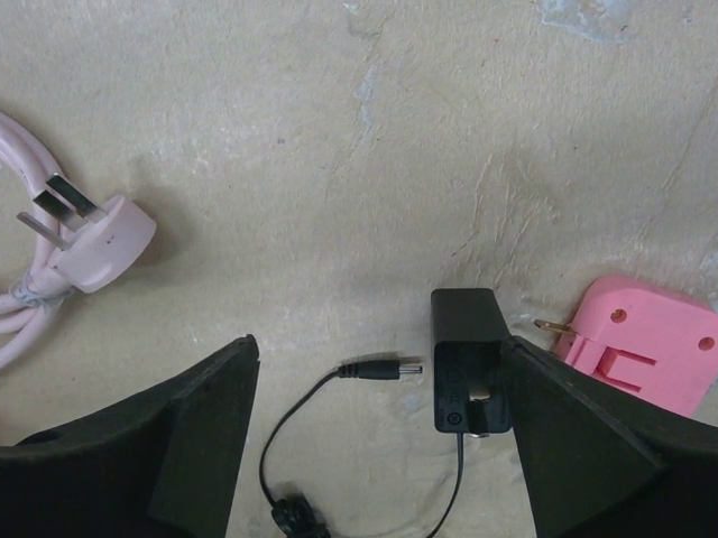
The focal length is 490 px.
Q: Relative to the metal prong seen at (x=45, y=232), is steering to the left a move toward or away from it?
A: toward
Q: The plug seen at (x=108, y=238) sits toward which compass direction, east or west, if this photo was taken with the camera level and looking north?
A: west
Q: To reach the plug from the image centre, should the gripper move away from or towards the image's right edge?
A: away from
